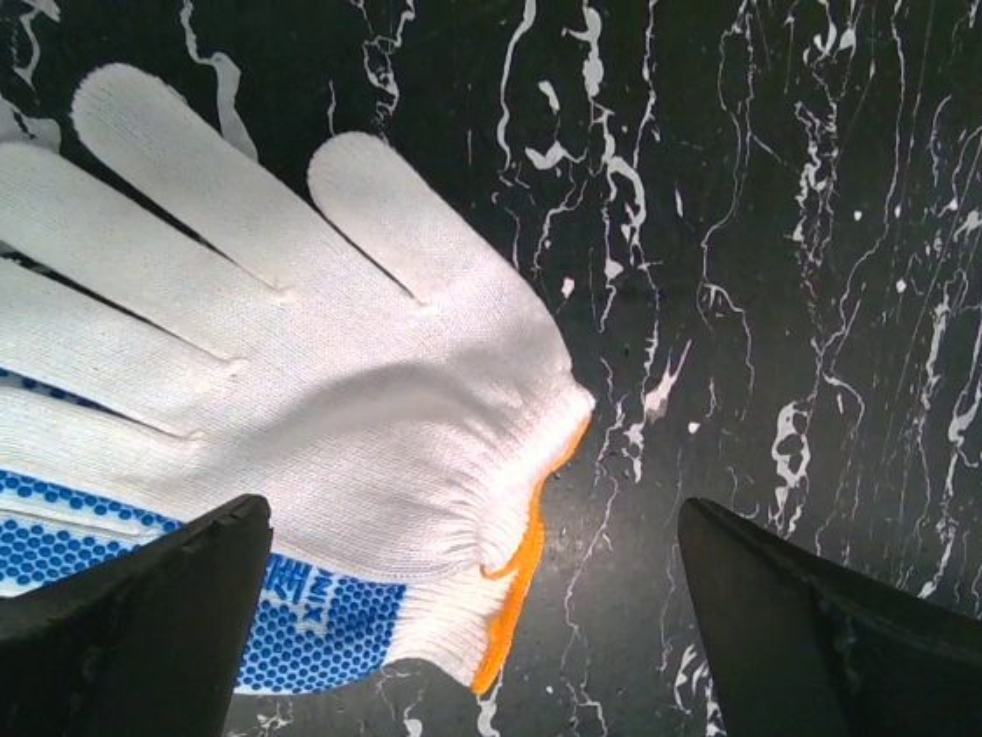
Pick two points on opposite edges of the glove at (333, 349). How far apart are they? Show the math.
True size ~ 18.1 cm
Endpoints: (19, 250), (584, 428)
Size in pixels = sqrt((584 - 19)**2 + (428 - 250)**2) = 592 px
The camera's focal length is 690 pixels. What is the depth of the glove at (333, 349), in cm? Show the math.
Distance from the camera = focal length * true size / size in pixels = 690 * 18.1 / 592 = 21.1 cm
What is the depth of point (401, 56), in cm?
22.0
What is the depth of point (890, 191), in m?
0.32
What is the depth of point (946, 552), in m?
0.40
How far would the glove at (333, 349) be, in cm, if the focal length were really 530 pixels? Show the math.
Distance from the camera = focal length * true size / size in pixels = 530 * 18.1 / 592 = 16.2 cm
